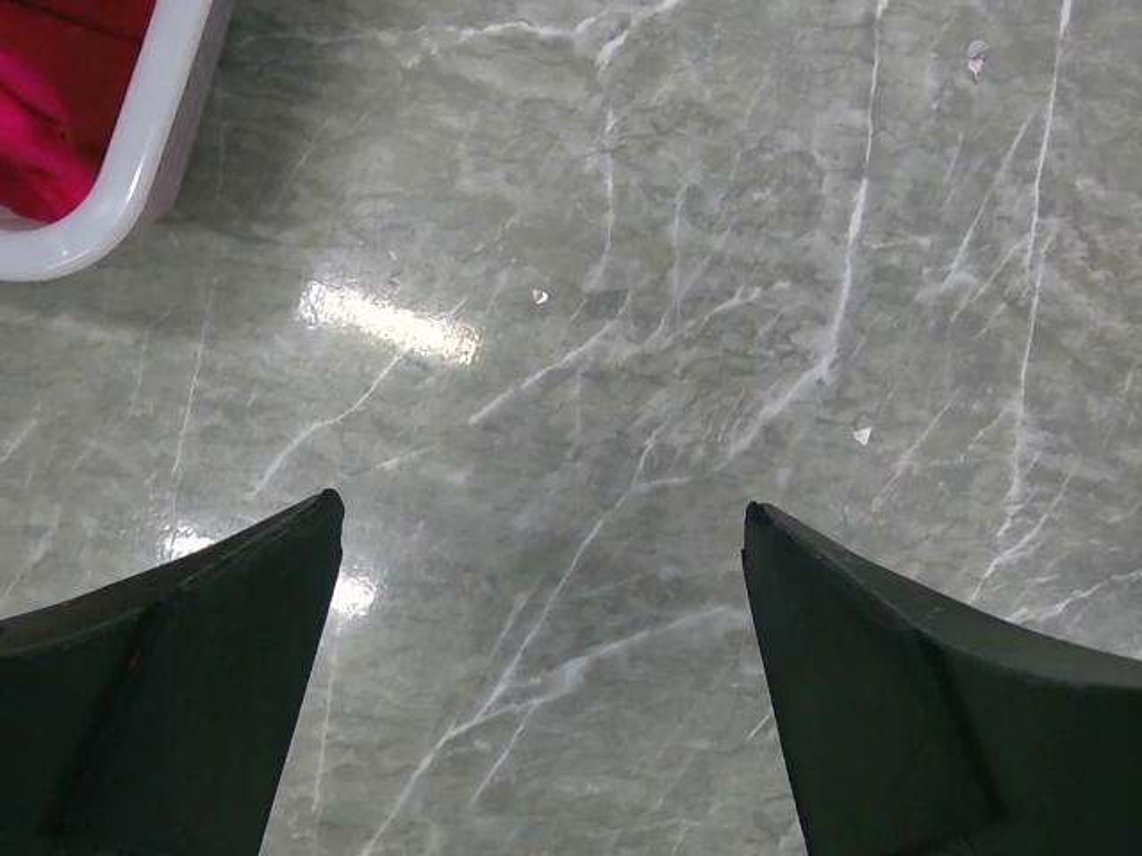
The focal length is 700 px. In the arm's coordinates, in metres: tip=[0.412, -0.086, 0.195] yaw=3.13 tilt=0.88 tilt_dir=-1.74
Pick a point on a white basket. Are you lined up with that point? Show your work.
White basket: at (148, 152)
Spot straight below the gripper: (488, 463)
Gap right in the picture ≈ -0.106 m
Gap up in the picture ≈ 0.097 m
Picture right, in the arm's axes = (cos(yaw), sin(yaw)) = (cos(3.13), sin(3.13)) = (-1.000, 0.012)
Picture up, in the arm's axes = (-sin(yaw), cos(yaw)) = (-0.012, -1.000)
Move = gap right × picture right + gap up × picture up = -0.106 × (-1.000, 0.012) + 0.097 × (-0.012, -1.000) = (0.105, -0.098) m
Goal = tip + move = (0.412, -0.086) + (0.105, -0.098) = (0.517, -0.184) m
Distance to move = √(0.105² + (-0.098)²) = 0.144 m
Lined up (within 0.02 m)? 0.144 ≥ 0.02, so no
